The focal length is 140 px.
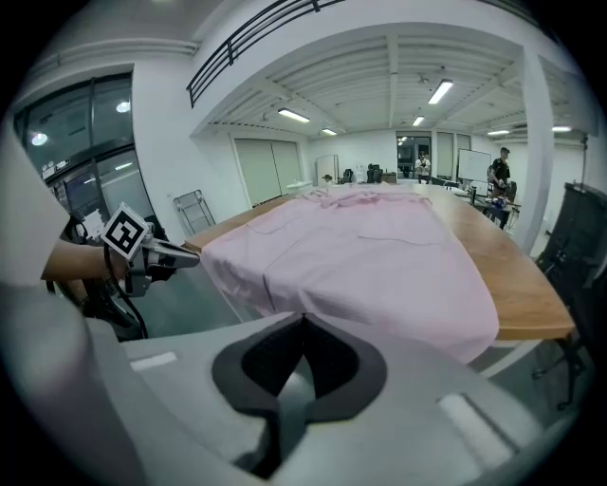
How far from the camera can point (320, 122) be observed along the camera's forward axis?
415.1 cm

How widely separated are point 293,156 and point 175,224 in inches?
208.70

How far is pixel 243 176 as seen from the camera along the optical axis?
11.939 feet

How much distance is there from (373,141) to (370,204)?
6.601 metres

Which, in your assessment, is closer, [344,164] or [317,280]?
[317,280]

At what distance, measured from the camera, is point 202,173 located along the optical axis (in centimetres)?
269.0

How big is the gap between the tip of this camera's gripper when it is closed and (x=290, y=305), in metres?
0.097

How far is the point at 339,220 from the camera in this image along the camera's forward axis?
1.136 ft

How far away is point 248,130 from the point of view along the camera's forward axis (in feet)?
11.308

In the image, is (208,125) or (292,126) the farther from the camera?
(292,126)

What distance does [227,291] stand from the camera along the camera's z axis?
329 millimetres

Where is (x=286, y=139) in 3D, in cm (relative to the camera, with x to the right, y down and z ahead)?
(-71.1, -411.5, 490.9)

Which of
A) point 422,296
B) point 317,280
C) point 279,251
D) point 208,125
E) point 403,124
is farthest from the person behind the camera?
point 403,124

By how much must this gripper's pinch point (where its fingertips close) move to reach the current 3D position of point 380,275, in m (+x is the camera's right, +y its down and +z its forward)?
(0.103, -0.011, 0.060)

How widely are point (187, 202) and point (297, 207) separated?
10.489 ft

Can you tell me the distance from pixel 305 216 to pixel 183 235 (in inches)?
131.73

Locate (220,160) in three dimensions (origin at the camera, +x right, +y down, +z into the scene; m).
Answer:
(-2.130, -2.072, 3.009)

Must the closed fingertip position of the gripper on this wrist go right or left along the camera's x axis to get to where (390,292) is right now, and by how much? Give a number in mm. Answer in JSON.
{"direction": "right", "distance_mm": 102}

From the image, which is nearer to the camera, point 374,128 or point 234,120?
point 234,120

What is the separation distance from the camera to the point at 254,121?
3130 millimetres

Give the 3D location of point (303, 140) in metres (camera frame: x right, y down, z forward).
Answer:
(-0.083, -4.661, 5.720)

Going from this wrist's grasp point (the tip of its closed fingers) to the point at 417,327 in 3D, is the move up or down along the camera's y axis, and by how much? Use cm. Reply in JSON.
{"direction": "down", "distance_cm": 3.1}

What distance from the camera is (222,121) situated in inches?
102.47

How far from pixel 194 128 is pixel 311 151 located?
5171mm

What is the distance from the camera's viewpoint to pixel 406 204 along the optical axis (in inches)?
15.03

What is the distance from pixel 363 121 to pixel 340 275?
20.776ft

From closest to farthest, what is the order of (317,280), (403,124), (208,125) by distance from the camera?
1. (317,280)
2. (208,125)
3. (403,124)
